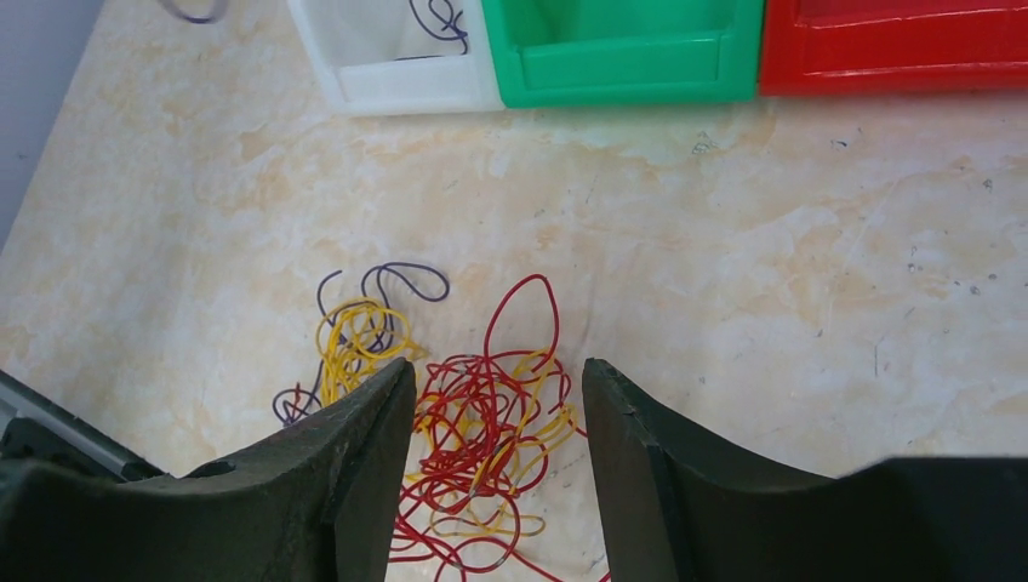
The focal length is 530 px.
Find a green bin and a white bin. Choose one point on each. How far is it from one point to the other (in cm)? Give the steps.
Green bin: at (583, 51), depth ≈ 23.9 cm
White bin: at (390, 72), depth ≈ 29.0 cm
Offset in the image plane ≈ 10.1 cm
Depth offset = 29.0 − 23.9 = 5.1 cm
Distance = √(offset in the image plane² + depth offset²) = √(10.1² + 5.1²) = 11.3 cm
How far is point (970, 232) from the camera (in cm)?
20.1
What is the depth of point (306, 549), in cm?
6.9
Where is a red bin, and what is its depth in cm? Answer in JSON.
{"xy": [844, 45], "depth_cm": 19.6}
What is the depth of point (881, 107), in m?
0.224
